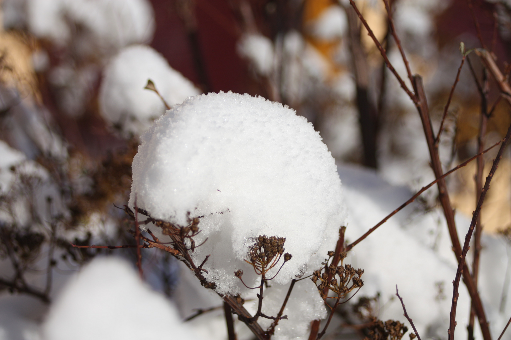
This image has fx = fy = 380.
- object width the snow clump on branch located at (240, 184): 9.9 cm.
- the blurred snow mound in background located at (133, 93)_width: 8.0 cm.
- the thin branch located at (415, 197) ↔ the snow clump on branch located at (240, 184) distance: 8.9 cm.
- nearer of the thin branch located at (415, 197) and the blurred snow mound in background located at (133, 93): The thin branch.
